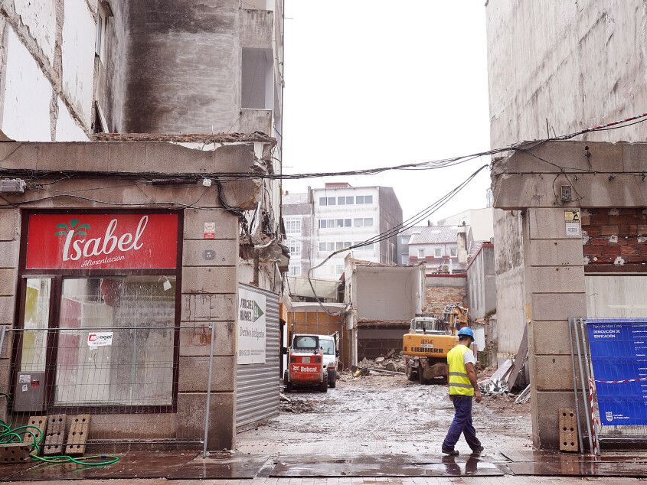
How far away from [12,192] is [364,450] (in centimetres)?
667

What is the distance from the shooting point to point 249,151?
10695 millimetres

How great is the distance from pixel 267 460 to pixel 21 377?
398 cm

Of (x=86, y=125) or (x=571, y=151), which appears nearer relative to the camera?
(x=571, y=151)

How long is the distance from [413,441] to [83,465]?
529 centimetres

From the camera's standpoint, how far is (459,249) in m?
66.7

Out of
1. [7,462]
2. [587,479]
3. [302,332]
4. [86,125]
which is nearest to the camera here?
[587,479]

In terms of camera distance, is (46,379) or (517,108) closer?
(46,379)

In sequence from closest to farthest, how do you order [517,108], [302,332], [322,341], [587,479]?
1. [587,479]
2. [517,108]
3. [322,341]
4. [302,332]

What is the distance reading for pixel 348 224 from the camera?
7814cm

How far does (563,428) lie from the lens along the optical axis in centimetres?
977

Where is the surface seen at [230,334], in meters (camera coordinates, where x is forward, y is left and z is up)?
(10.33, 1.41, -1.40)

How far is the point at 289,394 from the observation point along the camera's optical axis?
24147mm

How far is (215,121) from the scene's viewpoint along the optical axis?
21.0 m

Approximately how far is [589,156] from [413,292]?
3518cm

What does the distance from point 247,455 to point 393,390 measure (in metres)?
16.8

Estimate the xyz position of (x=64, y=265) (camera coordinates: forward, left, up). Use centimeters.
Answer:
(1077, 402, -36)

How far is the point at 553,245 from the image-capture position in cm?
1042

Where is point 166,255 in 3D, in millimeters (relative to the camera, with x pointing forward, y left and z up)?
(10733, 2446, -198)

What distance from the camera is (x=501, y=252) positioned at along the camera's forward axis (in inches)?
1031

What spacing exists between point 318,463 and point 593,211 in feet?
19.1

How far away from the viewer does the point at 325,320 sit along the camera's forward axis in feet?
148

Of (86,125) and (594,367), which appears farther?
(86,125)
